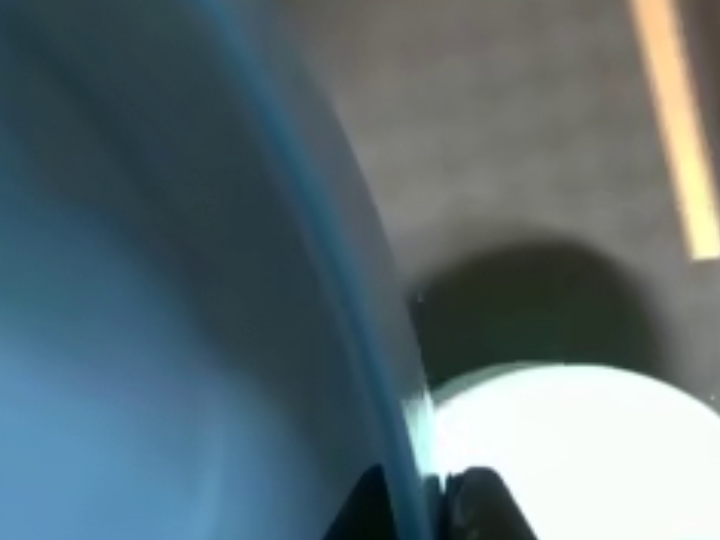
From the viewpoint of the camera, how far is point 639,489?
0.294 meters

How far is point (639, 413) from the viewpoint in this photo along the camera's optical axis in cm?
26.8

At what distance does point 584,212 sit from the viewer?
0.293 meters

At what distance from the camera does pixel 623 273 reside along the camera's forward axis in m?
0.298

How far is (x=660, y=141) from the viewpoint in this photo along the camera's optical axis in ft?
0.957

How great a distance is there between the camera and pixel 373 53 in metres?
0.280

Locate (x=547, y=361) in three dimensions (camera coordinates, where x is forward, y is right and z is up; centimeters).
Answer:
(30.0, 5.7, -2.7)

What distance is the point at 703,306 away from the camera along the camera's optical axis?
0.992 feet

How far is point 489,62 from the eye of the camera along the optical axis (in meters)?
0.283

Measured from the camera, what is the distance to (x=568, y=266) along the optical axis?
0.970ft
